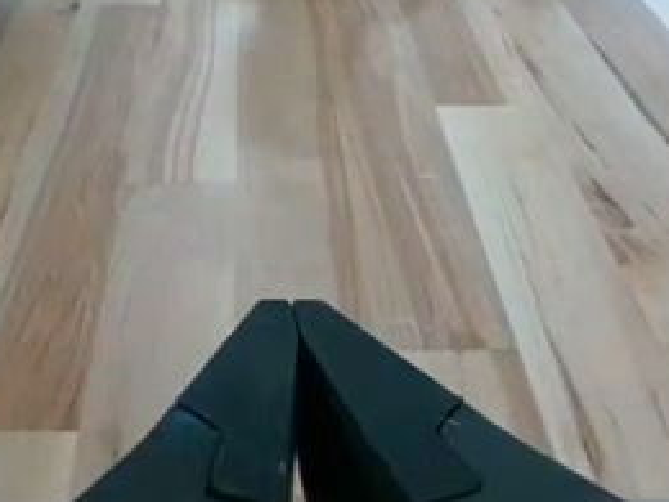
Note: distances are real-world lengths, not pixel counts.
measured distance pixel [9, 274] to pixel [155, 366] ... 7 cm
measured distance pixel [366, 310] to pixel [402, 230] ... 4 cm
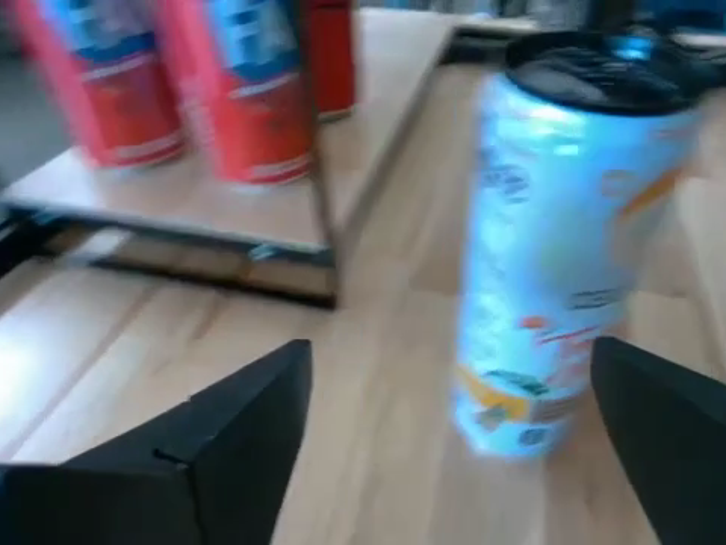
measured distance pixel [141, 127] to pixel [498, 271] ... 24 cm
measured distance pixel [23, 389] to pixel [483, 465] ... 22 cm
